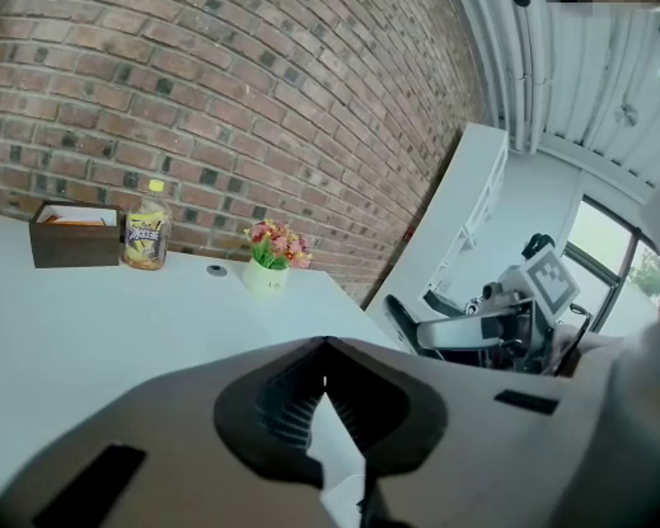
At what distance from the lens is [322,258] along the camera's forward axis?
890mm

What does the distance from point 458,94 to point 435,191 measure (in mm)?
675

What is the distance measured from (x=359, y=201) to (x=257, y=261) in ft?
1.76

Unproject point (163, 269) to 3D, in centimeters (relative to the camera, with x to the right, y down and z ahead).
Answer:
(-41.5, 2.2, 39.0)

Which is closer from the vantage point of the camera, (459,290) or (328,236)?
(328,236)

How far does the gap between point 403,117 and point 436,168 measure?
1.755 ft

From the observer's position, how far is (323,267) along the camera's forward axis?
36.73 inches

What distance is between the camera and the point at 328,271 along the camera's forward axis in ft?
3.20

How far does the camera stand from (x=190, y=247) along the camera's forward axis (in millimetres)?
505

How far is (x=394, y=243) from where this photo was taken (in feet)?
4.06

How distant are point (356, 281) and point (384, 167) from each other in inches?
27.42

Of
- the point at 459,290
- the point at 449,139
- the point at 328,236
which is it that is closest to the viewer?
the point at 328,236

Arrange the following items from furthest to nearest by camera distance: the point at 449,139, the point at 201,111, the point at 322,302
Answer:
the point at 449,139 → the point at 322,302 → the point at 201,111

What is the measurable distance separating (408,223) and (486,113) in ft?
4.55

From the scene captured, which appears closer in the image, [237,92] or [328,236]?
[237,92]

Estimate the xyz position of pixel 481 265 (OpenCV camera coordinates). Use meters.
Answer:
(1.409, 0.039, 1.533)

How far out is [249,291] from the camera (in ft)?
1.65

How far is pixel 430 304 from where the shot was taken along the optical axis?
1.13m

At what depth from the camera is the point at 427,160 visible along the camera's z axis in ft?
3.18

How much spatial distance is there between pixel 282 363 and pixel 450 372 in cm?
7.0

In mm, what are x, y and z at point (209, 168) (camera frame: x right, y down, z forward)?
(-324, -249, 422)

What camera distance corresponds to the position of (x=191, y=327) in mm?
315
